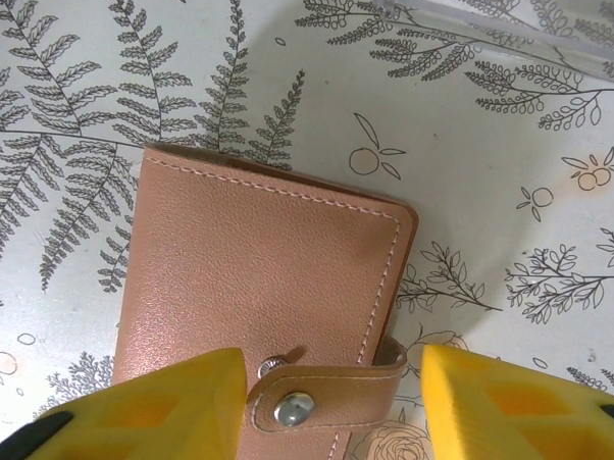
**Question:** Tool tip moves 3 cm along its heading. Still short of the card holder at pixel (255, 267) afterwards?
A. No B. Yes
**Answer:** A

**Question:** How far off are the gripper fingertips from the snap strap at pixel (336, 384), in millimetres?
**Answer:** 10 mm

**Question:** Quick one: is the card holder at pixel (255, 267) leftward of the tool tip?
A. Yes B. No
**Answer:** A

